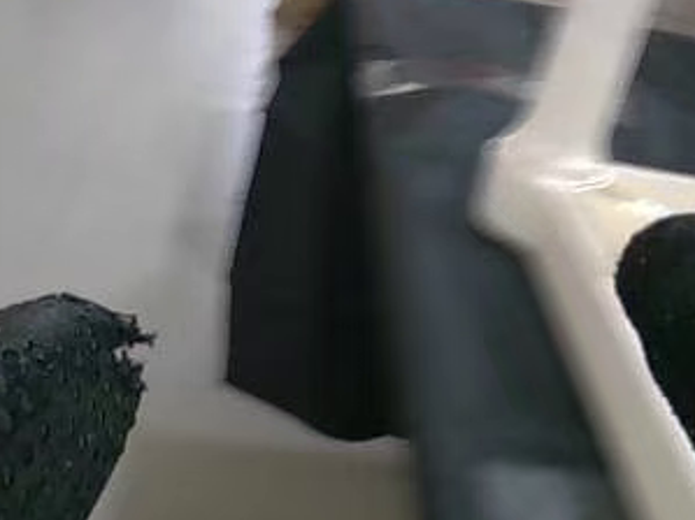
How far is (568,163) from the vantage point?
43.2 centimetres

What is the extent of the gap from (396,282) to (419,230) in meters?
0.04

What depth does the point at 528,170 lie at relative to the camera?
0.42 m

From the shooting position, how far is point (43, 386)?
8.1cm

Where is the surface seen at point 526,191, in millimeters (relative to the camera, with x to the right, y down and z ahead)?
(80, -31, 422)

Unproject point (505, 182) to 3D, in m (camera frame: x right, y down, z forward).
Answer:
(0.071, -0.035, 0.424)

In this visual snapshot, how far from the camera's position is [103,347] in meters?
0.09

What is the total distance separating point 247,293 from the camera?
3.023 ft

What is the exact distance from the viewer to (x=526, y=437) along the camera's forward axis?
329 mm

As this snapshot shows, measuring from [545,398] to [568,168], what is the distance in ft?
0.41

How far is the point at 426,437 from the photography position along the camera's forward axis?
1.053 ft

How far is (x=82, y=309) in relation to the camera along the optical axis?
0.312ft

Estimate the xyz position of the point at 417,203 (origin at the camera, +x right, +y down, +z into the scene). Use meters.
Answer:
(0.034, -0.027, 0.455)

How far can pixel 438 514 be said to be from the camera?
0.29 meters
